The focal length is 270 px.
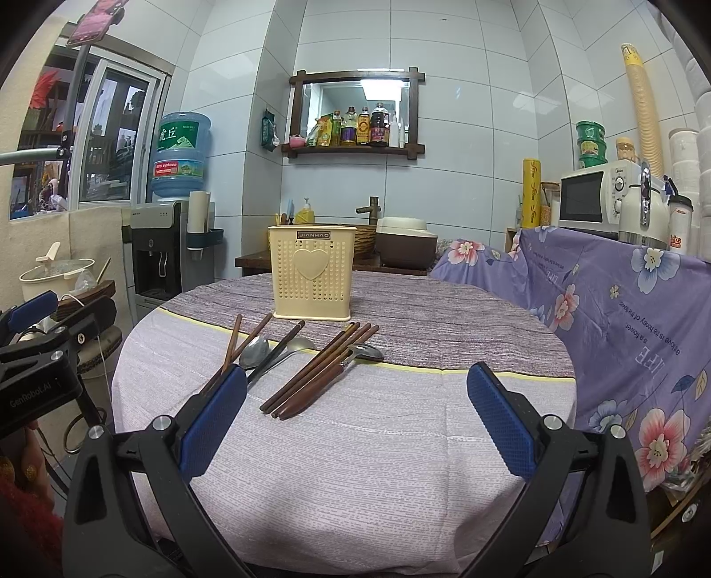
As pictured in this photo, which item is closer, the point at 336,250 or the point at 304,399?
the point at 304,399

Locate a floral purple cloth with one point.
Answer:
(622, 319)

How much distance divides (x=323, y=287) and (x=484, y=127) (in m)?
1.400

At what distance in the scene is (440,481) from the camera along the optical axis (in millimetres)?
150

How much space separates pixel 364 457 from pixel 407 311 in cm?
36.3

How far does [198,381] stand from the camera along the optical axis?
0.251m

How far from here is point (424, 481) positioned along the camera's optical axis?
0.152 meters

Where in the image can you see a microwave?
[596, 197]

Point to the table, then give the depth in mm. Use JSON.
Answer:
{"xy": [378, 454], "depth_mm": 181}

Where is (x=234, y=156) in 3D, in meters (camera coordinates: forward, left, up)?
(1.056, 0.556, 0.592)

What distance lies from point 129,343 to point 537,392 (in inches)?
21.78

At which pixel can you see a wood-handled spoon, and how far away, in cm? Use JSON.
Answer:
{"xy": [356, 356], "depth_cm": 32.8}

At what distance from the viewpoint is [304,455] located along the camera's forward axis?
0.176 m

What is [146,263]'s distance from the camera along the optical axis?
95.9cm

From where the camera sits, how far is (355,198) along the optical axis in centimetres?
142.2

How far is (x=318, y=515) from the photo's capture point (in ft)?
0.404

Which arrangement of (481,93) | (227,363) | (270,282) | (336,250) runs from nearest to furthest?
1. (227,363)
2. (336,250)
3. (270,282)
4. (481,93)

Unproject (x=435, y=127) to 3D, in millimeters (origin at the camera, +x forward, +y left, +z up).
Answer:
(1262, -431, 864)

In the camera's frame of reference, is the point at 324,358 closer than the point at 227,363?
No

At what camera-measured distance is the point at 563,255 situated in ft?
2.495

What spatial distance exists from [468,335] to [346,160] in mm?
1260
